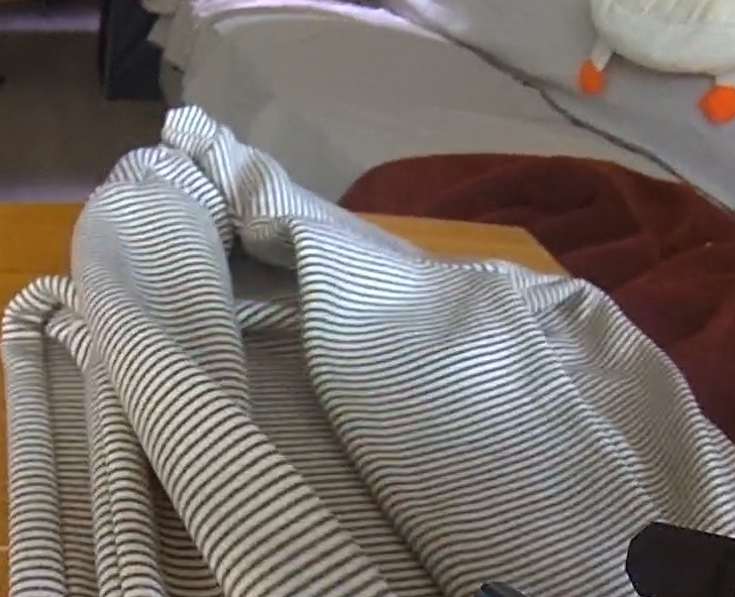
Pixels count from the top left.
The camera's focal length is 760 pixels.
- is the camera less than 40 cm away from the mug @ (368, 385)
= Mug not visible.
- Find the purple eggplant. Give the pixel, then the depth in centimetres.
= Purple eggplant not found.
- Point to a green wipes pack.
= Not visible.
- Which sits further from the lens, the spot at (100, 237) or the striped garment @ (284, 465)?
= spot at (100, 237)
- What's the range from the camera to the spot at (69, 82), in centimetres? Just the number.
= 241.4
